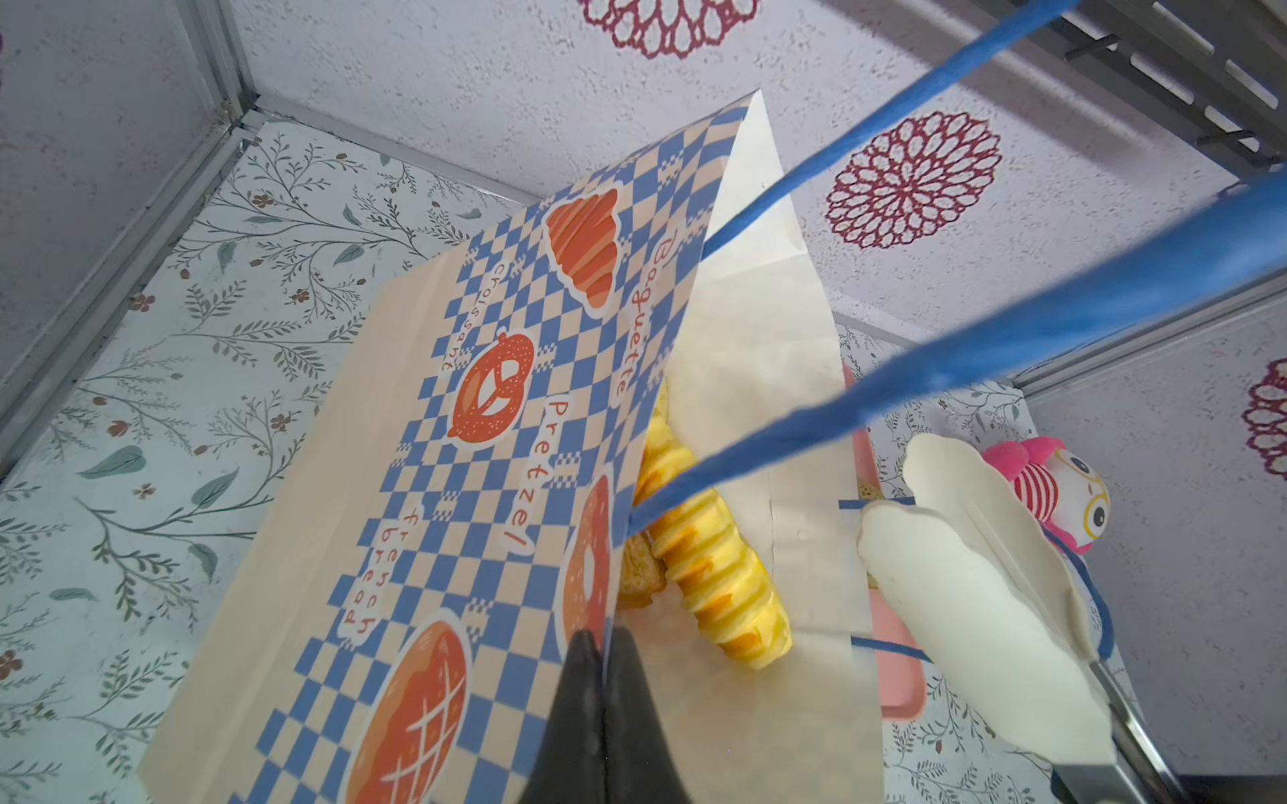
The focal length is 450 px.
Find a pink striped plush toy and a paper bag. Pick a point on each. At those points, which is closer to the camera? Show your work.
Pink striped plush toy: at (1061, 490), depth ≈ 54.8 cm
Paper bag: at (431, 565), depth ≈ 15.5 cm
Depths: 15.5 < 54.8
Closer to the camera: paper bag
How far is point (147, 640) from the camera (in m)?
0.283
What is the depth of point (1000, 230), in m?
0.560
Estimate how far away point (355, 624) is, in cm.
16.1
